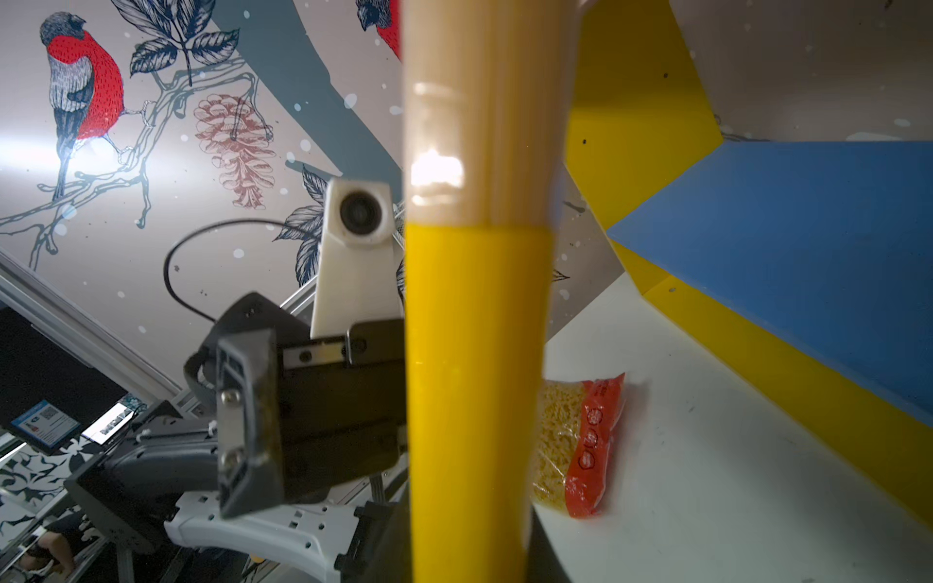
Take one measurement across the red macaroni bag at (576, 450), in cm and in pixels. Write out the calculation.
Physical size ≈ 16.2 cm
Edge pixels: (570, 515), (583, 381)
Size in pixels = √((583 - 570)² + (515 - 381)²) = 135 px
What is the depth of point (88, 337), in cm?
52.6
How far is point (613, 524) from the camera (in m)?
0.352
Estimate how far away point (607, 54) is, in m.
0.432
